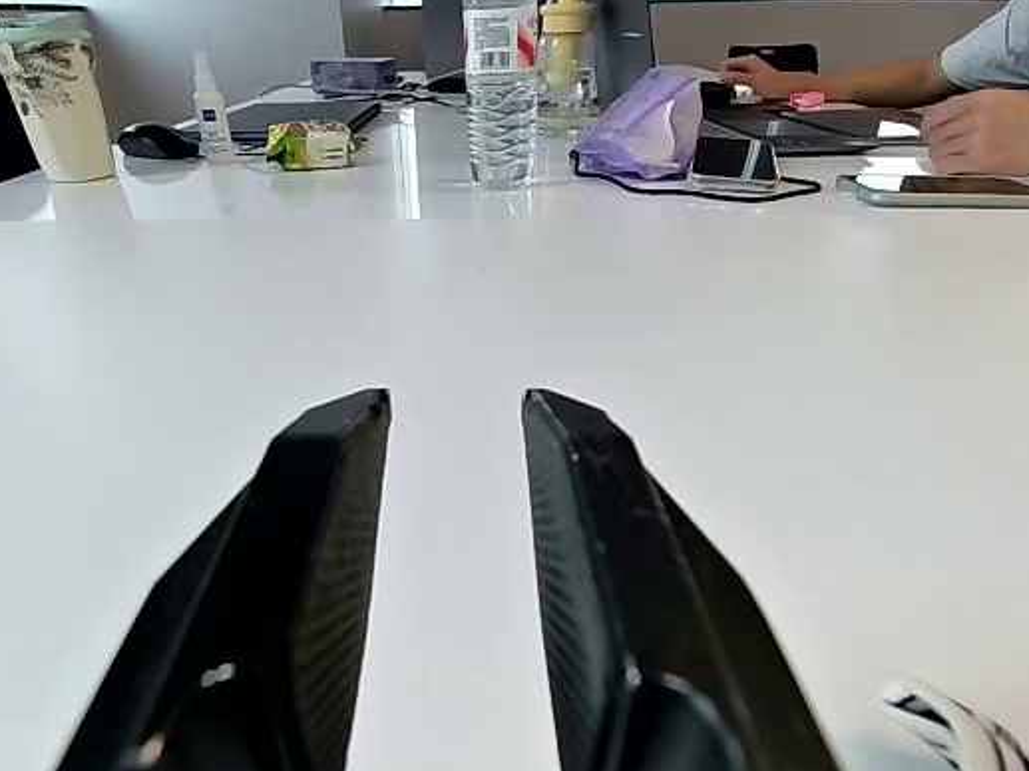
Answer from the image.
To nest the purple pouch onto the cup, which horizontal direction must the purple pouch move as the camera sees it: right or left?
left
If the wrist rolled 180 degrees so the camera is upside down, would the purple pouch show up to the left or right of the cup?
left
